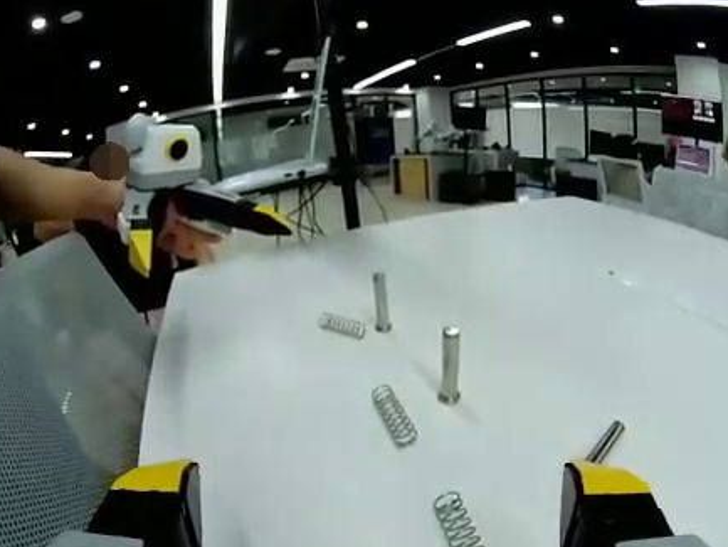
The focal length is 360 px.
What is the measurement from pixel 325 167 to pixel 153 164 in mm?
359

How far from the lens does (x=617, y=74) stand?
3.72m

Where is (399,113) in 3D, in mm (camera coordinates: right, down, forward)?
(605, -2830, 5831)

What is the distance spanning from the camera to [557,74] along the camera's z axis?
14.627 feet

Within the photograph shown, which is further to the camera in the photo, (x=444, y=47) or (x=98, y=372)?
(x=444, y=47)

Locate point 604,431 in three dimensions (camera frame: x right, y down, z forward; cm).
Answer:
(16.5, 10.3, 18.5)

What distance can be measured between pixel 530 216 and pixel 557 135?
529.7cm

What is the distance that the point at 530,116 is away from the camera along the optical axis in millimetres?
5127

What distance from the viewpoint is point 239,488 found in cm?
18.1

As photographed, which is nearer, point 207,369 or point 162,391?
point 162,391

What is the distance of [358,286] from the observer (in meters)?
0.48

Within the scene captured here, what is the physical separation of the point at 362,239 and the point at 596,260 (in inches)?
17.44

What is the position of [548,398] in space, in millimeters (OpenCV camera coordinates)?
(139, 90, 229)

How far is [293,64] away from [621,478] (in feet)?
18.68

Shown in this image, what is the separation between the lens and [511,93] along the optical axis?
17.104 feet

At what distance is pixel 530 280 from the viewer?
0.44 metres

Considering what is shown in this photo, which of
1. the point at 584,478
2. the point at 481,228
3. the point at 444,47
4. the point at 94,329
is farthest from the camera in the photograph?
the point at 444,47

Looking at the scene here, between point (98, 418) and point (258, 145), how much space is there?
575.2 cm

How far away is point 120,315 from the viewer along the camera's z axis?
0.35m

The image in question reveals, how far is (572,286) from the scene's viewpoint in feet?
1.35

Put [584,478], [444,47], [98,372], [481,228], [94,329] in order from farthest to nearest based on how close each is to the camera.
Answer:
1. [444,47]
2. [481,228]
3. [94,329]
4. [98,372]
5. [584,478]

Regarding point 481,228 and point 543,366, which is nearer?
point 543,366

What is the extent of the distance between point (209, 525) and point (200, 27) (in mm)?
4977
